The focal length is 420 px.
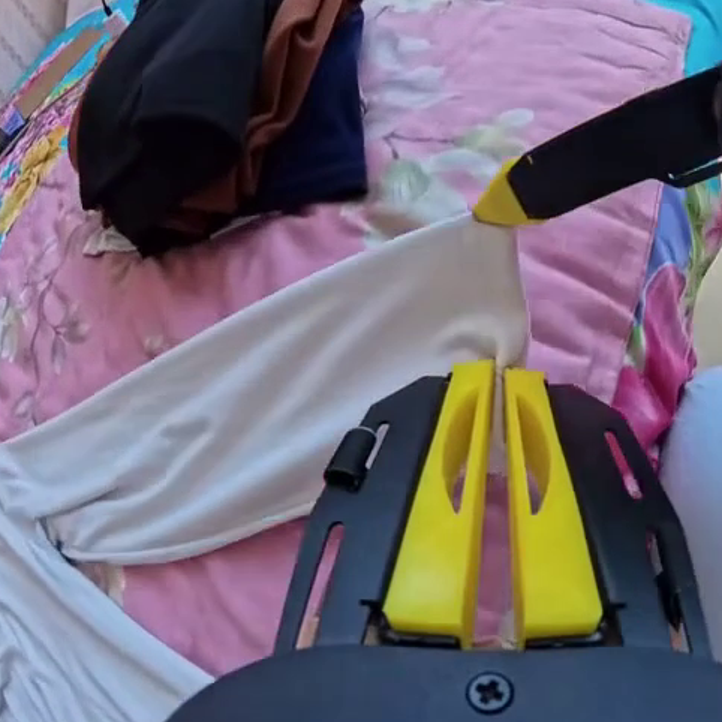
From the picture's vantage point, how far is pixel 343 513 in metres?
0.082

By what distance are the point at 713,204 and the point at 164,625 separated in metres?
0.617

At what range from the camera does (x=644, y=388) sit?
25.1cm

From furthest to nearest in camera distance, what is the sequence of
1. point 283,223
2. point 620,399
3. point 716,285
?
1. point 716,285
2. point 283,223
3. point 620,399

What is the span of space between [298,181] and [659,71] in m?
0.362

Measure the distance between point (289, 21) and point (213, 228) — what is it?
18.9 centimetres

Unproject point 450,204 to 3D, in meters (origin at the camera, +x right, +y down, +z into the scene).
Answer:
(0.063, -0.121, 0.308)

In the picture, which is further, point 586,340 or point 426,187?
point 426,187

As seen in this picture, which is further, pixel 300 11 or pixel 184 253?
pixel 184 253

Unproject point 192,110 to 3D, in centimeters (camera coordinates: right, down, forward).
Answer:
(-12.8, -16.6, 26.1)

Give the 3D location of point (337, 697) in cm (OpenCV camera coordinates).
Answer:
(-0.7, 4.5, 4.8)

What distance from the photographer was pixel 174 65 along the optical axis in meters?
0.272

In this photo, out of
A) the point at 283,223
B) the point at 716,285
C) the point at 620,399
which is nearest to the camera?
the point at 620,399

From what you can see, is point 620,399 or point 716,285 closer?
point 620,399

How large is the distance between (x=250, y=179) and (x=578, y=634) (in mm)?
361

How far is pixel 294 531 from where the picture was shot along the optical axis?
28.0cm

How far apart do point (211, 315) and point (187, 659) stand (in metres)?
0.275

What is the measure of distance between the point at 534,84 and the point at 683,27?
0.759 ft

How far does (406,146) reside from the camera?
13.48 inches

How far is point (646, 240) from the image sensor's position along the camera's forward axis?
0.843 ft

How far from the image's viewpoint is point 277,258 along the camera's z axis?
34.9cm

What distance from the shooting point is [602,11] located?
0.326 m

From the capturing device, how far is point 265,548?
282 mm
